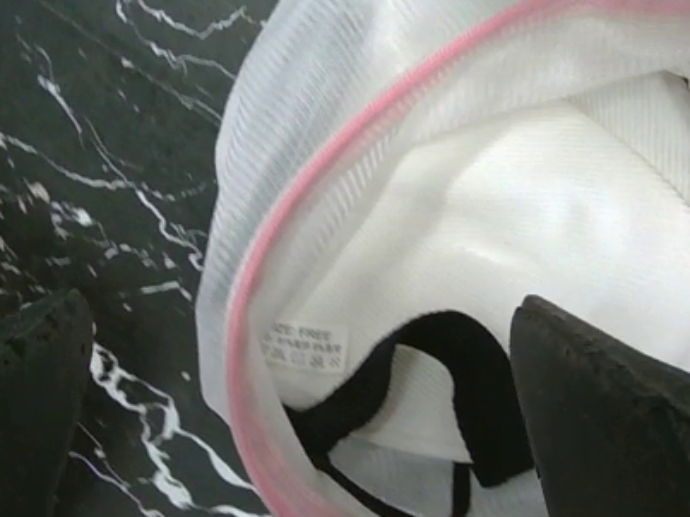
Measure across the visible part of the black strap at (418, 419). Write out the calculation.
Actual size ≈ 4.5 cm
Opposite edges: (370, 354), (470, 490)
Apparent size = √((470 - 370)² + (490 - 354)²) = 169 px
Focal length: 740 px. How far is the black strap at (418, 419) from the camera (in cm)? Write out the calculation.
Depth = focal length × actual size / apparent size = 740 × 4.5 / 169 = 19.7 cm
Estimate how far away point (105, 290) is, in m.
0.32
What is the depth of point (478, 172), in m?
0.20
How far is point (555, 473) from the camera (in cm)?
11.9
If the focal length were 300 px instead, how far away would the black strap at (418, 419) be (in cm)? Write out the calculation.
Depth = focal length × actual size / apparent size = 300 × 4.5 / 169 = 8.0 cm
